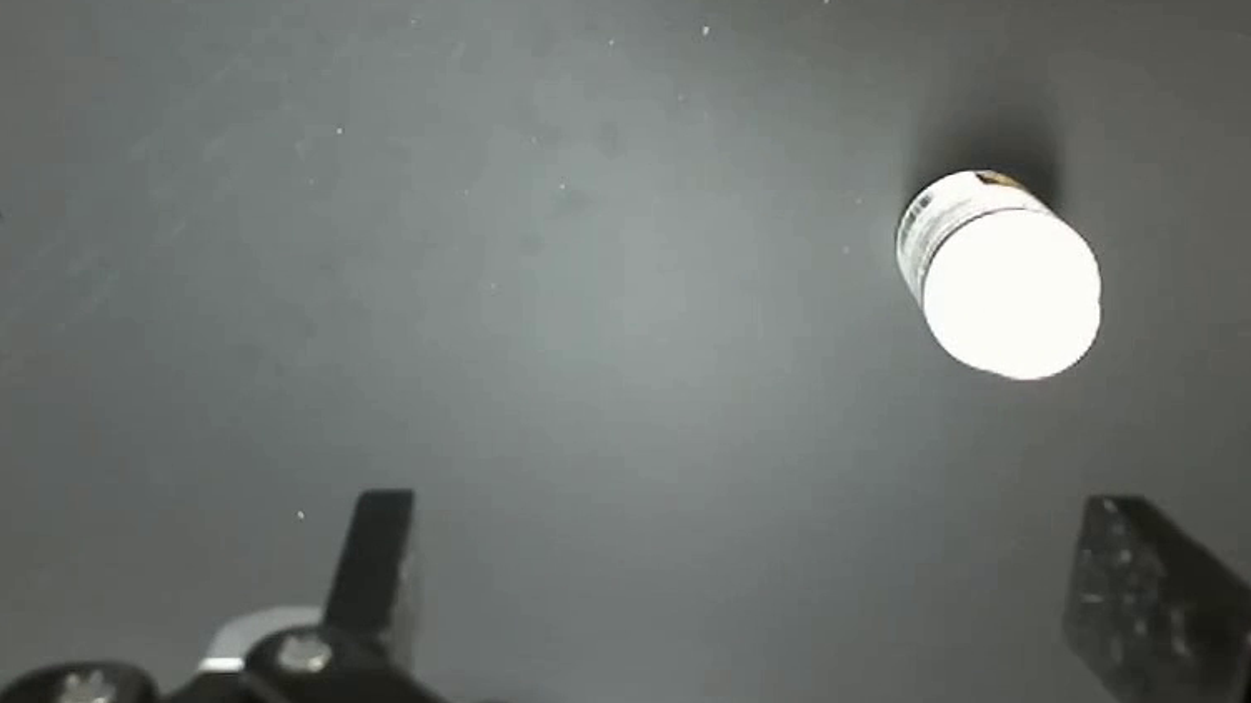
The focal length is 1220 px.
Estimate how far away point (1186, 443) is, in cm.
51.6
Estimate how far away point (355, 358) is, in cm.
54.3
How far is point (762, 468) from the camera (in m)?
0.544
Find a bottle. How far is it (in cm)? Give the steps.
Position in the image: (1003, 275)
Endpoints: (935, 338), (1059, 214)
Apparent span = √((1059 − 935)² + (338 − 214)²) = 175 px
Actual span ≈ 5.6 cm
Depth = focal length × actual span ÷ apparent span = 1220 × 5.6 ÷ 175 = 39.0 cm
